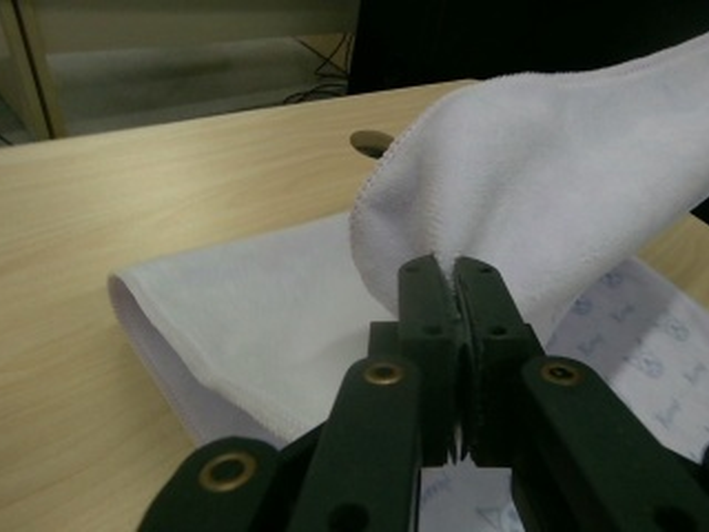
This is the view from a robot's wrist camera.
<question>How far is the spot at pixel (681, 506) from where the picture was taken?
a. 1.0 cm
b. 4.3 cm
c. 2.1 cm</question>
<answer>b.</answer>
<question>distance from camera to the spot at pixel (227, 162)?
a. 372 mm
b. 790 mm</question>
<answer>a.</answer>
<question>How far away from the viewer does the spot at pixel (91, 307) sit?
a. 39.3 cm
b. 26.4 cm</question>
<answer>b.</answer>
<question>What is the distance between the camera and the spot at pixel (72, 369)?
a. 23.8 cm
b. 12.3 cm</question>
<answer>a.</answer>
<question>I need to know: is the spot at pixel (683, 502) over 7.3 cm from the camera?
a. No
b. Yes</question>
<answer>a.</answer>
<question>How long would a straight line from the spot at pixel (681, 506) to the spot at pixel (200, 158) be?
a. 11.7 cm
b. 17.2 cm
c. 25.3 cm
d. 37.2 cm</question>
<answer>d.</answer>
